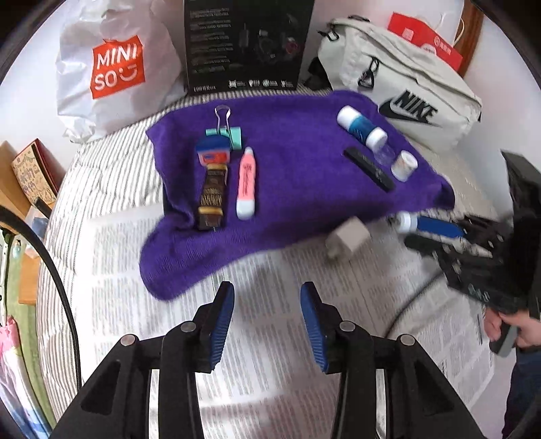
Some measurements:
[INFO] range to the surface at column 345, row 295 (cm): 16.6
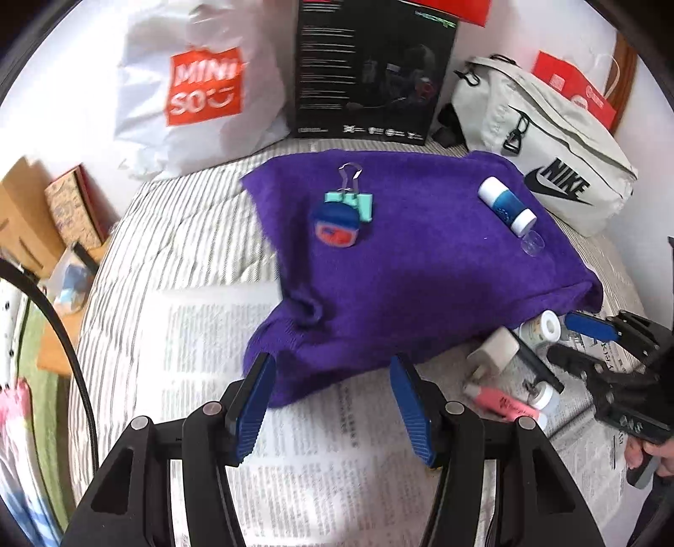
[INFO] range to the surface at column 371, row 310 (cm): 18.8
